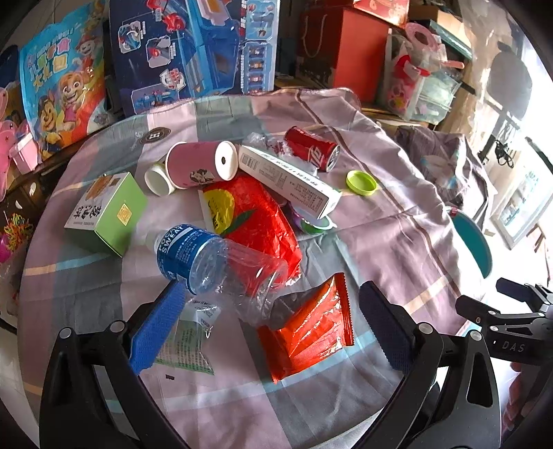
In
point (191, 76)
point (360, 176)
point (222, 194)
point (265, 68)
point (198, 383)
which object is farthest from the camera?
point (265, 68)

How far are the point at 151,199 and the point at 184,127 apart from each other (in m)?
0.250

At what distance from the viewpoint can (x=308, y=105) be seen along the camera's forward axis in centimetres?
50.9

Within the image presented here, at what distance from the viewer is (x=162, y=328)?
7.8 centimetres

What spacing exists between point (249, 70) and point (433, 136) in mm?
606

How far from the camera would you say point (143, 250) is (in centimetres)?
24.0

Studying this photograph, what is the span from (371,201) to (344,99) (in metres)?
0.377

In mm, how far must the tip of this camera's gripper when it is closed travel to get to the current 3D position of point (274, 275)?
55

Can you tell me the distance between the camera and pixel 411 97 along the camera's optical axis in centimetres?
51.1

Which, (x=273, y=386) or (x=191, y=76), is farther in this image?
(x=191, y=76)

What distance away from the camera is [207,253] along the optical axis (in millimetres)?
183

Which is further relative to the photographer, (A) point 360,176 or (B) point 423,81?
(B) point 423,81

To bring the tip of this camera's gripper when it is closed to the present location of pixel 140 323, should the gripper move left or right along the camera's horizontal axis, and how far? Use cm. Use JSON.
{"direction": "left", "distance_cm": 5.1}

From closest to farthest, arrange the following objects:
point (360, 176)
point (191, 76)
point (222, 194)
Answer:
point (222, 194) → point (360, 176) → point (191, 76)

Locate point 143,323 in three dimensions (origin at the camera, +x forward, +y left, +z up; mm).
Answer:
(66, 50, -39)

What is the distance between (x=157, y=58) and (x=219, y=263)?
0.505 m

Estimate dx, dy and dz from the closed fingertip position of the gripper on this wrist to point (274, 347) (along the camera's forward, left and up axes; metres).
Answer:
(0.021, -0.004, -0.065)

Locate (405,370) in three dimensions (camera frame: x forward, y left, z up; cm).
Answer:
(5.2, -5.0, -5.4)

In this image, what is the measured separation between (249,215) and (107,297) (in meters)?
0.209

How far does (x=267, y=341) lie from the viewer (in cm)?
15.6

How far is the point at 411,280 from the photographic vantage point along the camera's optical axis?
0.233 meters

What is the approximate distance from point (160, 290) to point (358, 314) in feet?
0.735

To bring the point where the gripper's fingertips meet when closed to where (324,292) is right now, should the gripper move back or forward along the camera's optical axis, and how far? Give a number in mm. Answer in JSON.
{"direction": "forward", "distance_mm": 45}

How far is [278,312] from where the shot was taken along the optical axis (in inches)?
6.77

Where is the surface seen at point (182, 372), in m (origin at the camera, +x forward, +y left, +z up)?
(0.157, 0.085, -0.144)

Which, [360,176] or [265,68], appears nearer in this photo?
[360,176]

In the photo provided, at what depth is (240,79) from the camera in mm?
454
